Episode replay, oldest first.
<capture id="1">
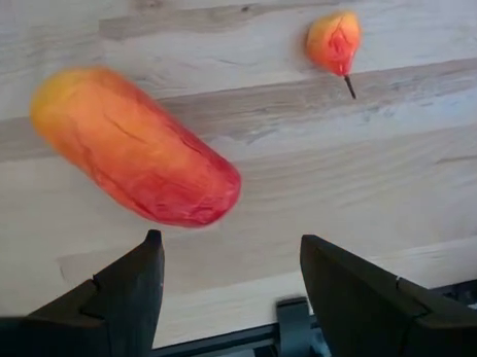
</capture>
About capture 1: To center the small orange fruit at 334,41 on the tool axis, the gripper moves 6 cm to the right and 7 cm up.
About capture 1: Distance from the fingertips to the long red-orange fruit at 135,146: 7 cm.
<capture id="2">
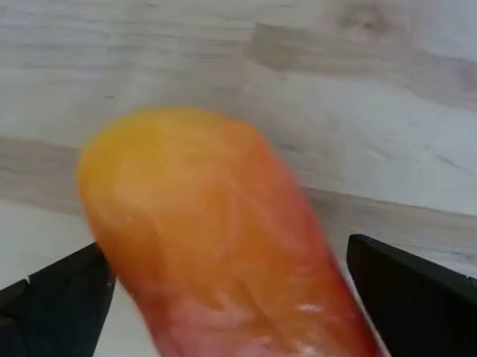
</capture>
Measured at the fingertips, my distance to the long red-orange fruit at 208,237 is 4 cm.
